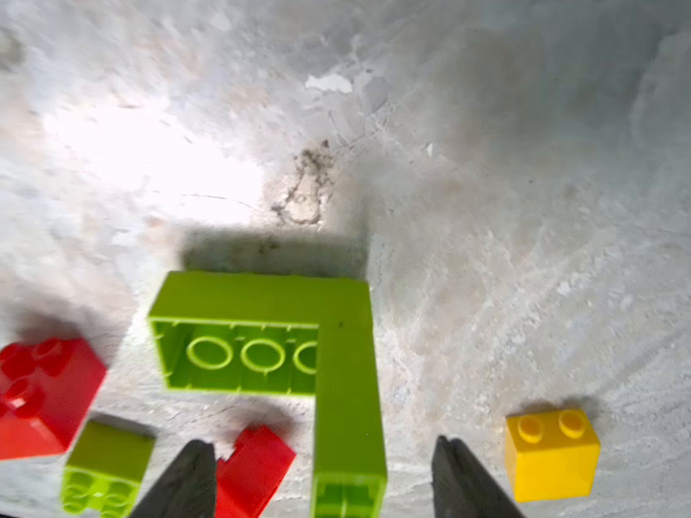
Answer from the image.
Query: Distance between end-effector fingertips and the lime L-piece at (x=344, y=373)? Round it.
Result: Approximately 2 centimeters.
